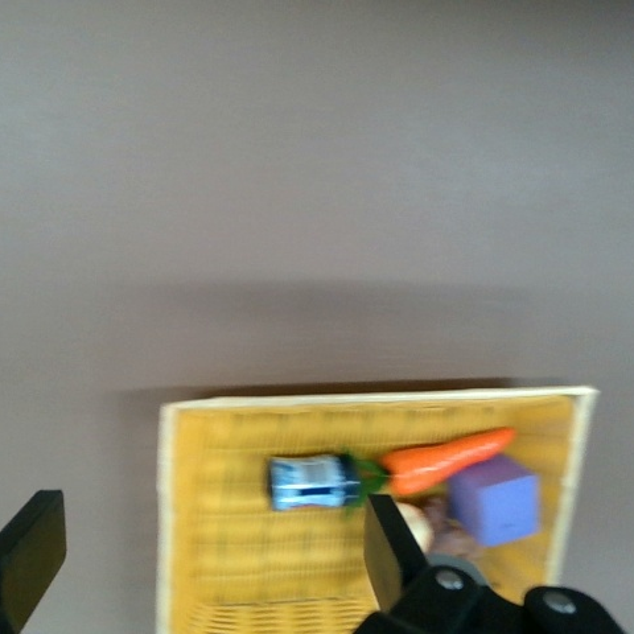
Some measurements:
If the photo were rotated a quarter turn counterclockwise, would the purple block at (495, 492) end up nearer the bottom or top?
top
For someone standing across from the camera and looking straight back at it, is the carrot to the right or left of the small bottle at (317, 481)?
left
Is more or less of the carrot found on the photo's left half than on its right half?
less
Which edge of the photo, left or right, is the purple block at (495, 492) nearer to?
right
